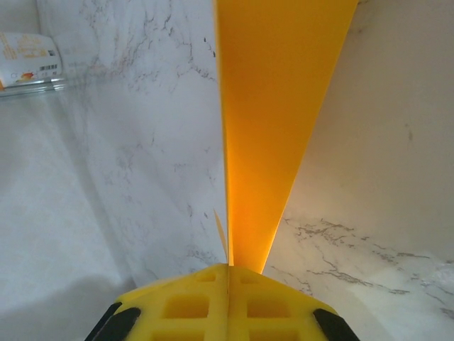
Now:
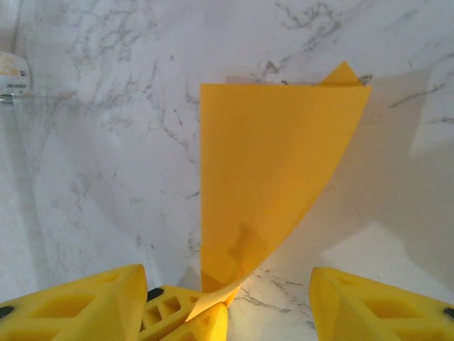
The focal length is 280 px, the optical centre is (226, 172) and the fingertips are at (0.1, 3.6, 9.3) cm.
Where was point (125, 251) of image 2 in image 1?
[178, 222]
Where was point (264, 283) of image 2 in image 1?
[361, 254]
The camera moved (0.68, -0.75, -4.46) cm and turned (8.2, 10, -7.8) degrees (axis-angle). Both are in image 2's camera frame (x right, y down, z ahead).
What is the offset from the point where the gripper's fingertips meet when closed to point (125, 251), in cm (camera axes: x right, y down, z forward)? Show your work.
In image 1: (178, 222)
Lens distortion: small, but the parallax is too slight for a reliable depth
Estimated depth ≈ 28.7 cm
Right of the camera = (x − centre x) × depth / focal length = (125 − 226) × 28.7 / 280 = -10.4 cm
Down from the camera = (y − centre y) × depth / focal length = (251 − 172) × 28.7 / 280 = 8.1 cm
From the fingertips = (right, down, depth) − fingertips = (-10.4, 8.1, 28.7) − (0.1, 3.6, 9.3) = (-10.5, 4.5, 19.4) cm
Between the fingers? no
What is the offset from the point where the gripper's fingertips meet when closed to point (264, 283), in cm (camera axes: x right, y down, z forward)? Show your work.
In image 1: (361, 254)
Lens distortion: small
Without the rotation = (361, 254) rotated by (-8.2, -10, 7.8) degrees = (296, 307)
Parallax in x = 296 − 264 = 32 px
Pixels from centre = 296 − 226 = 70 px
Depth = (focal length × move right − pixels from centre × move ahead) / parallax = (280 × 0.68 − 70 × (-4.46)) / 32 = (190.4 − (-312.2)) / 32 = 502.6 / 32 = 15.7 cm
Right of the camera = (x − centre x) × depth / focal length = (264 − 226) × 15.7 / 280 = 2.1 cm
Down from the camera = (y − centre y) × depth / focal length = (283 − 172) × 15.7 / 280 = 6.2 cm
From the fingertips = (right, down, depth) − fingertips = (2.1, 6.2, 15.7) − (0.1, 3.6, 9.3) = (2.0, 2.6, 6.4) cm
Between the fingers? no
